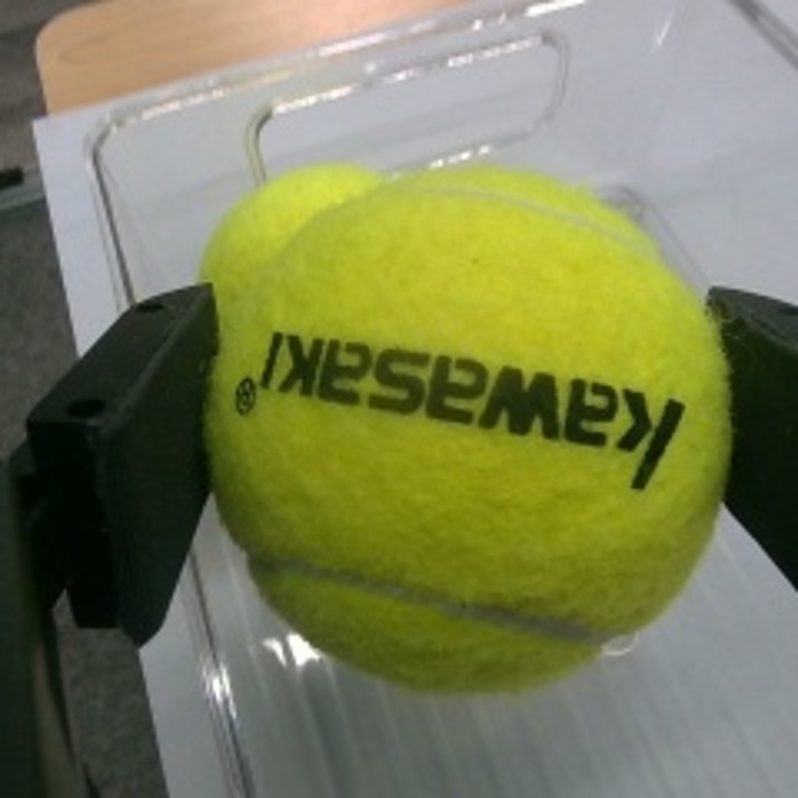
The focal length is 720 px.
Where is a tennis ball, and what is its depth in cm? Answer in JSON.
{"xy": [467, 400], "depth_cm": 8.1}
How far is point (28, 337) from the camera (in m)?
1.037
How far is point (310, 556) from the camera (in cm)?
8.8
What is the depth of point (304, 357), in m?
0.087
